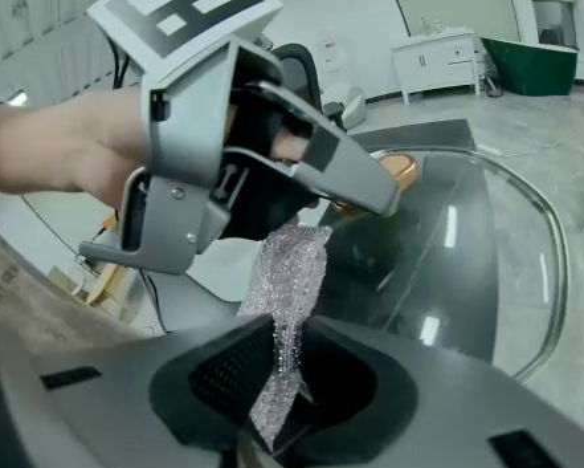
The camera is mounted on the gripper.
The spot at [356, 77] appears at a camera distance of 242.1 cm.
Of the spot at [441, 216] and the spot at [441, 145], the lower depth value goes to the spot at [441, 216].
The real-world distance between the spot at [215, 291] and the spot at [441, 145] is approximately 38.3 cm.
